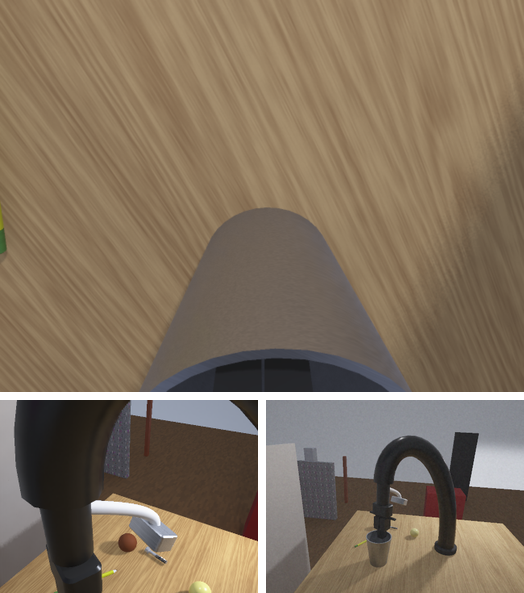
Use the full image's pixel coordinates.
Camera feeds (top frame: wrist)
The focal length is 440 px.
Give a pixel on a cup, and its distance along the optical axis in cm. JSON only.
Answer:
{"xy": [272, 312], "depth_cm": 12.1}

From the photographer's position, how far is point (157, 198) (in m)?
0.206

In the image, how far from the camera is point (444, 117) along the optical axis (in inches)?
7.52

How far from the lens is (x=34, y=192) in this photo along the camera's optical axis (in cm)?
20.3

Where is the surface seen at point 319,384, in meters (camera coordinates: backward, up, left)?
(-0.186, -0.079, -0.024)

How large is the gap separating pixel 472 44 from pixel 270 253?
118 mm

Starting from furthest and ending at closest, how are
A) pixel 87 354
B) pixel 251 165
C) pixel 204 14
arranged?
pixel 87 354 > pixel 251 165 > pixel 204 14

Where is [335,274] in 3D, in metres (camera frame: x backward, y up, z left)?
(-0.160, -0.028, -0.027)

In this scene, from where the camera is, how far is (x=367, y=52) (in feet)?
0.589

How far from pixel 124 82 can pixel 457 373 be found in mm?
236

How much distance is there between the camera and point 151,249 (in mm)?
217

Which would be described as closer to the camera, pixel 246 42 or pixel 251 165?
pixel 246 42

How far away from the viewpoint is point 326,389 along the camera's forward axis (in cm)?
18.2

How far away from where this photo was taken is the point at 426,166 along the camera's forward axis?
200mm

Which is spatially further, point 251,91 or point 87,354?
point 87,354

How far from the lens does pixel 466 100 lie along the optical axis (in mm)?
188

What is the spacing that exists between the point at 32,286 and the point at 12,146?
7.5 centimetres

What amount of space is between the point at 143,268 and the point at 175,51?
107 mm
